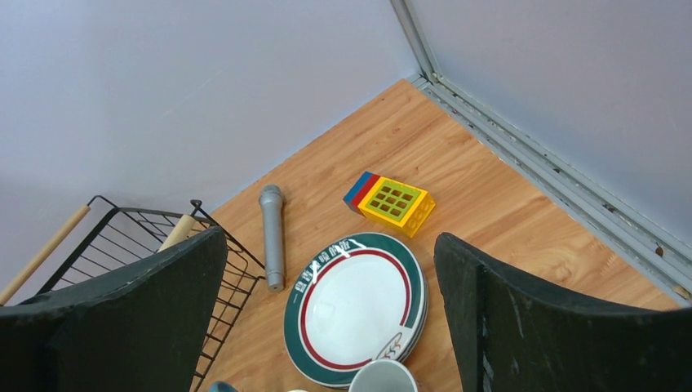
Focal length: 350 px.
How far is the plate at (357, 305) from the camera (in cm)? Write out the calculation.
Physical span: about 19.9 cm
Edges: (286, 342), (421, 272)
Span in the image = sqrt((421 - 286)^2 + (342 - 272)^2) = 152 px
Depth = focal length * physical span / span in the image = 350 * 19.9 / 152 = 45.8 cm
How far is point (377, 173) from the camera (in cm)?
62.0
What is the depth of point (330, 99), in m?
0.771
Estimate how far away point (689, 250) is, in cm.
35.1
